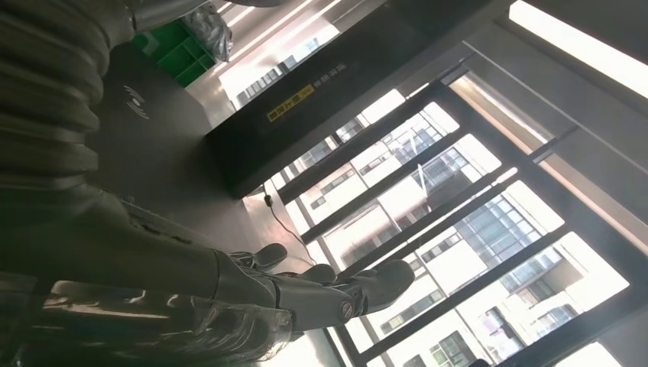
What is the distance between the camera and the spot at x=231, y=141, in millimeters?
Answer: roughly 544 millimeters
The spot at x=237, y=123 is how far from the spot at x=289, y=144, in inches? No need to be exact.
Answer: roughly 4 inches
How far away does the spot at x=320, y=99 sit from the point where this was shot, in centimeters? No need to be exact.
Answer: roughly 52 centimeters
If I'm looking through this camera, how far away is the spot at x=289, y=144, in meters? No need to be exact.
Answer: roughly 0.51 meters
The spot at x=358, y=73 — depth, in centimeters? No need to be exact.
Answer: roughly 52 centimeters
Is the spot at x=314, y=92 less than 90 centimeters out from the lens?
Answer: yes
